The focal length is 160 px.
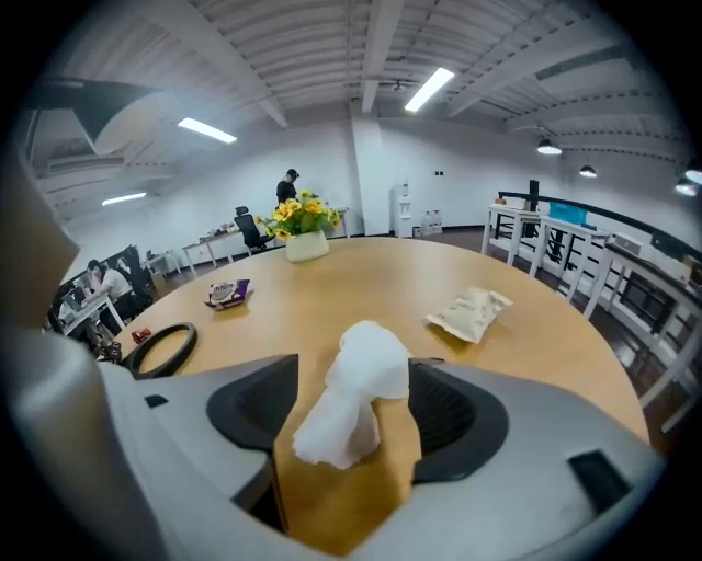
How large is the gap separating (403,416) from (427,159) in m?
4.195

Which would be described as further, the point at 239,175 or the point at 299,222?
the point at 239,175

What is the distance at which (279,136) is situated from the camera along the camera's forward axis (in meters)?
2.599

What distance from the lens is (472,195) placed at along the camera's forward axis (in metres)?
3.234

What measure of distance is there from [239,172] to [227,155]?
1.776ft

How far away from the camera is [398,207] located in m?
3.035

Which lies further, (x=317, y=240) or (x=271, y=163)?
(x=271, y=163)

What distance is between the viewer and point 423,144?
2784 mm

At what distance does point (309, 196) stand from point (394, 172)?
3.483m

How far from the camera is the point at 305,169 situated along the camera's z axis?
9.766 feet

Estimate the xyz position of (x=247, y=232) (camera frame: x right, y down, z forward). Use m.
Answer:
(-2.067, -0.906, 2.922)

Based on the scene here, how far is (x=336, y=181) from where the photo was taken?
10.277 feet

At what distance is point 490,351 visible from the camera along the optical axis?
0.465ft

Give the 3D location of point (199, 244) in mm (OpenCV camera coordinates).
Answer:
(-2748, -605, 2341)

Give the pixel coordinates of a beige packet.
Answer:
(473, 310)

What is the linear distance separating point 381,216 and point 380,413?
3550 millimetres

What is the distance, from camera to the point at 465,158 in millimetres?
2854

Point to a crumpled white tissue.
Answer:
(357, 395)

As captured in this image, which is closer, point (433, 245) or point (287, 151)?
point (433, 245)
